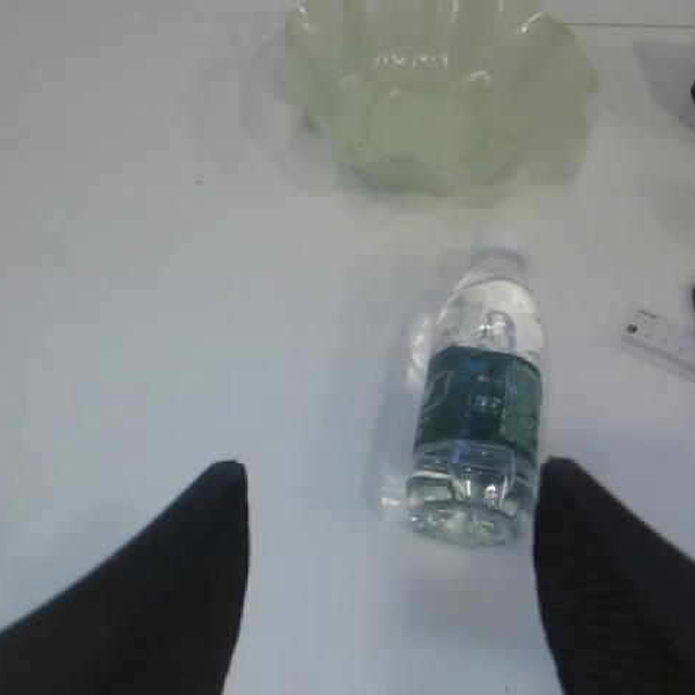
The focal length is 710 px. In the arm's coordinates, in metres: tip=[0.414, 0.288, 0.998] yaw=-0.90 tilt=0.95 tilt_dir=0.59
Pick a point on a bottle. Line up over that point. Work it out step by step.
Bottle: pixel (472, 484)
Going straight down, the gripper lands at: (322, 687)
Offset right in the picture ≈ 0.060 m
Offset up in the picture ≈ 0.075 m
Picture right, in the arm's axes = (cos(yaw), sin(yaw)) = (cos(-0.90), sin(-0.90)) = (0.622, -0.783)
Picture up, in the arm's axes = (-sin(yaw), cos(yaw)) = (0.783, 0.622)
Move = offset right × picture right + offset up × picture up = 0.060 × (0.622, -0.783) + 0.075 × (0.783, 0.622) = (0.096, 0.000) m
Goal = tip + move = (0.414, 0.288) + (0.096, 0.000) = (0.510, 0.288) m
Length of the move = √(0.096² + 0.000²) = 0.096 m
Lined up before the move (within 0.02 m)? 0.096 ≥ 0.02, so no
